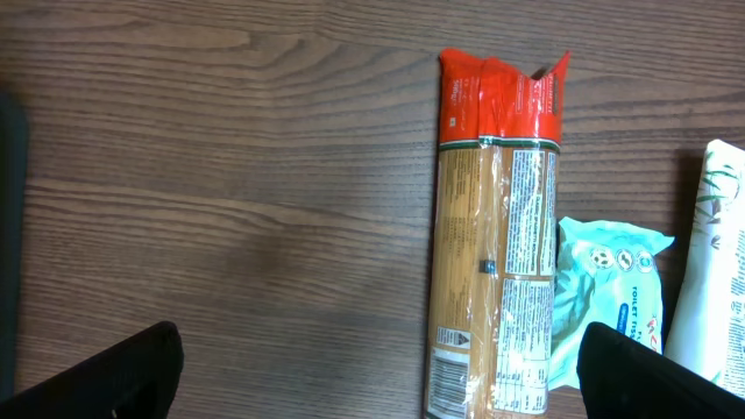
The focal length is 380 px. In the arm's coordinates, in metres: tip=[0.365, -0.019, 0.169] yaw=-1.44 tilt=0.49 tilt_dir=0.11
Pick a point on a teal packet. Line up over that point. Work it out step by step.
Teal packet: at (609, 285)
Where the gripper would land: (369, 266)
Error right in the picture ~ 0.154 m
Error up in the picture ~ -0.008 m
Picture right, in the arm's axes = (cos(yaw), sin(yaw)) = (cos(-1.44), sin(-1.44)) = (0.130, -0.991)
Picture up, in the arm's axes = (-sin(yaw), cos(yaw)) = (0.991, 0.130)
Move = error right * picture right + error up * picture up = 0.154 * (0.130, -0.991) + (-0.008) * (0.991, 0.130) = (0.012, -0.154) m
New position = tip + move = (0.365, -0.019) + (0.012, -0.154) = (0.377, -0.173) m
Length of the move = sqrt(0.012**2 + (-0.154)**2) = 0.154 m
Lined up already (within 0.02 m)? 0.154 >= 0.02, so no
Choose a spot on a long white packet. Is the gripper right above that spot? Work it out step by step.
Long white packet: at (704, 347)
Where the gripper would land: (369, 266)
Error right in the picture ~ 0.207 m
Error up in the picture ~ -0.044 m
Picture right, in the arm's axes = (cos(yaw), sin(yaw)) = (cos(-1.44), sin(-1.44)) = (0.130, -0.991)
Picture up, in the arm's axes = (-sin(yaw), cos(yaw)) = (0.991, 0.130)
Move = error right * picture right + error up * picture up = 0.207 * (0.130, -0.991) + (-0.044) * (0.991, 0.130) = (-0.017, -0.211) m
New position = tip + move = (0.365, -0.019) + (-0.017, -0.211) = (0.348, -0.230) m
Length of the move = sqrt((-0.017)**2 + (-0.211)**2) = 0.212 m
Lined up (within 0.02 m)? 0.212 >= 0.02, so no
